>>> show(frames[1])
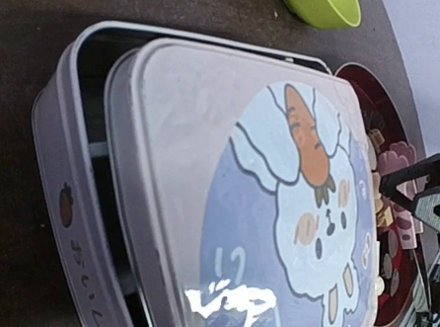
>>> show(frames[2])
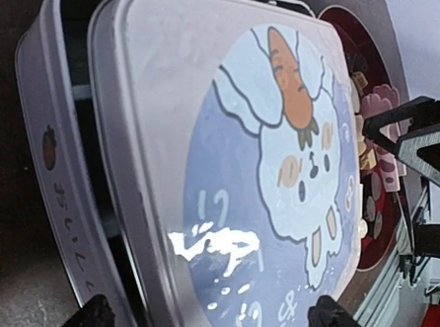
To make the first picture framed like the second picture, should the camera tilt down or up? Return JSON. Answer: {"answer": "down"}
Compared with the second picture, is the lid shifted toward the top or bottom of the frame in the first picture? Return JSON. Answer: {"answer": "bottom"}
